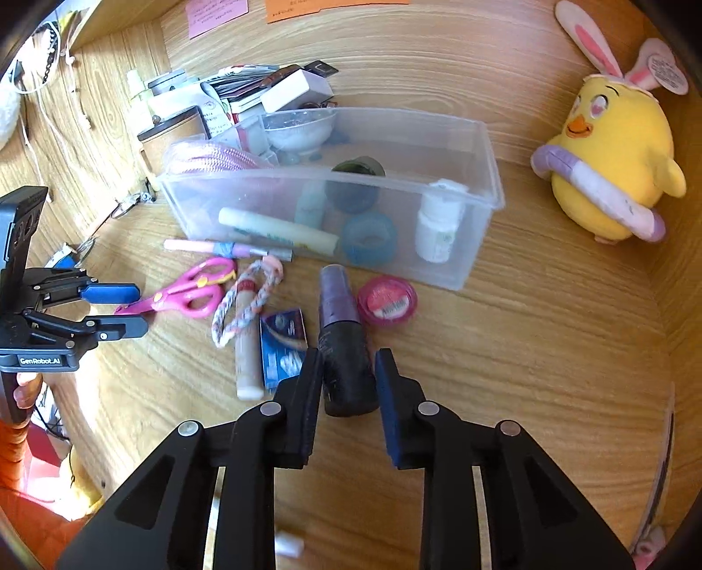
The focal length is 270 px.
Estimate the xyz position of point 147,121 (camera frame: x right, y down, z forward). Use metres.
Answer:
(-0.283, -0.242, 0.251)

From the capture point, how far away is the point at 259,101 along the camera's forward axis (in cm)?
29.0

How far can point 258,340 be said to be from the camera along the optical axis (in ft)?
0.491

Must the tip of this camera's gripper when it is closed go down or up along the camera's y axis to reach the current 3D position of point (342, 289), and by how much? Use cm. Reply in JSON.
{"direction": "up", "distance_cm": 3.8}

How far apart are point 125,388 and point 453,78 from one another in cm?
45.7

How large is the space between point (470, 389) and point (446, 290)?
0.068m

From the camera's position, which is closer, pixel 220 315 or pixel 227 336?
pixel 227 336

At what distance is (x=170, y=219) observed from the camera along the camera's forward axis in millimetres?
279

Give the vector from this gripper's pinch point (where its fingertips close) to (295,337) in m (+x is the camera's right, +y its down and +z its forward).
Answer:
(-0.030, -0.010, 0.023)

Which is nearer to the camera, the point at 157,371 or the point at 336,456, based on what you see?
the point at 336,456

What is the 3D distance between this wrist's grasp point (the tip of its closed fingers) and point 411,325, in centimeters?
5.0

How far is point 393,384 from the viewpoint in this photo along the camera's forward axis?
3.58 inches

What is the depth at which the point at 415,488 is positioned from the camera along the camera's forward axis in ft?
0.326

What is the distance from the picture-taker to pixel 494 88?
22.3 cm

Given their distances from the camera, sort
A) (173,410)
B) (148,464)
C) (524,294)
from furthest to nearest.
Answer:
(524,294) > (173,410) > (148,464)

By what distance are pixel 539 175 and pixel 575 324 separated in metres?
0.180

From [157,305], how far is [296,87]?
0.287 metres

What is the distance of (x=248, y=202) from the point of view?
0.569ft

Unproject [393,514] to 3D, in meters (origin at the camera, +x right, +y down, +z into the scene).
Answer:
(0.022, 0.103, 0.092)

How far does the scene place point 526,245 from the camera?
7.47 inches

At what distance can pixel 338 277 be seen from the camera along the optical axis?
164 mm

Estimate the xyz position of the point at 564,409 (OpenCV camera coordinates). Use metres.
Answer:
(0.126, 0.068, 0.107)

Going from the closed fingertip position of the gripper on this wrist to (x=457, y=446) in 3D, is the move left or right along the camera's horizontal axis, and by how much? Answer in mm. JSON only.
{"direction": "right", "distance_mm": 28}

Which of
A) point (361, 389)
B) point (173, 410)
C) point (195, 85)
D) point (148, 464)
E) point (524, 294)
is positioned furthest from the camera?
point (195, 85)

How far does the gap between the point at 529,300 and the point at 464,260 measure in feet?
0.209

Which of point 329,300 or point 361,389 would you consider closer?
point 361,389

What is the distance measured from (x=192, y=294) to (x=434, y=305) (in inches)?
6.82
